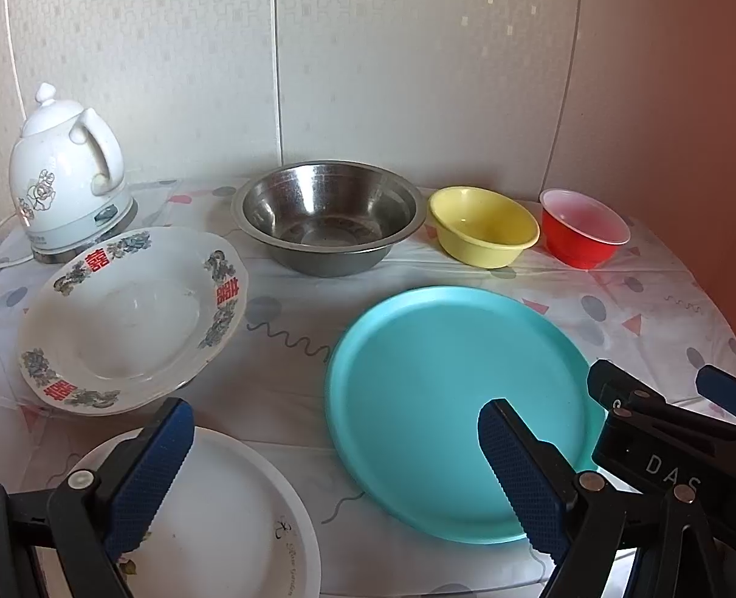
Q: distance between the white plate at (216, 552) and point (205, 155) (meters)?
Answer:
0.455 meters
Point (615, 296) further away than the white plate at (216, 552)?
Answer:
yep
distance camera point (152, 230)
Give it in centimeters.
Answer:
30.6 centimeters
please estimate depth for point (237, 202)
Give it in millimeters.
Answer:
318 millimeters
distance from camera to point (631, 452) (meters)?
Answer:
0.096 meters
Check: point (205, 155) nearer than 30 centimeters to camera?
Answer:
nope
